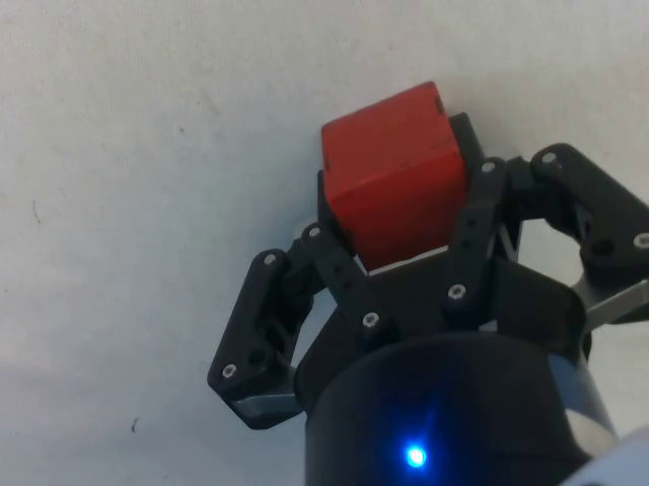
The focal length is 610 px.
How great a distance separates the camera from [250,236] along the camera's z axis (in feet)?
0.97

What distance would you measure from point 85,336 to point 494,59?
249mm

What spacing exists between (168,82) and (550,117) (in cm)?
15.7

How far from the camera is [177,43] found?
0.23 meters

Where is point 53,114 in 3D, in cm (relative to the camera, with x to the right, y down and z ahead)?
(-10.8, -5.5, 24.6)

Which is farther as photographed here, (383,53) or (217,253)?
(217,253)

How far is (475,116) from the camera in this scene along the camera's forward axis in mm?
259

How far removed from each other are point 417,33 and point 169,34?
0.09 metres

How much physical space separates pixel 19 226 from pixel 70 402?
14.0cm

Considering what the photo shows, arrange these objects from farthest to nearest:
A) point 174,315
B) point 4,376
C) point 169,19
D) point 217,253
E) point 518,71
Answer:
point 4,376 > point 174,315 > point 217,253 > point 518,71 > point 169,19

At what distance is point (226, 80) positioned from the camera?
241 millimetres

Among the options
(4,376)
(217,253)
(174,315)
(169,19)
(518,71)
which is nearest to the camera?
(169,19)

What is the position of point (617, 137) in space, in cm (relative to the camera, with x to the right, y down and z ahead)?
(12.6, -5.1, 27.0)

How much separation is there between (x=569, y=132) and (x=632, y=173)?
0.04 metres

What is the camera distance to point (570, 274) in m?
0.33

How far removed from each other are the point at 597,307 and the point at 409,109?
0.12 meters

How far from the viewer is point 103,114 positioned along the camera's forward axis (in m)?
0.25

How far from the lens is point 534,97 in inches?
10.03

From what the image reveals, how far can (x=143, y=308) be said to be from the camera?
324 mm

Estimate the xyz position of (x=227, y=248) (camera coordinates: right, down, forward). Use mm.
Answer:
(-48, -3, 300)

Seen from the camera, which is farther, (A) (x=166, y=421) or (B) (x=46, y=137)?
(A) (x=166, y=421)

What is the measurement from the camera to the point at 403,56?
239 millimetres

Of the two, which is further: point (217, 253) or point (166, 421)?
point (166, 421)
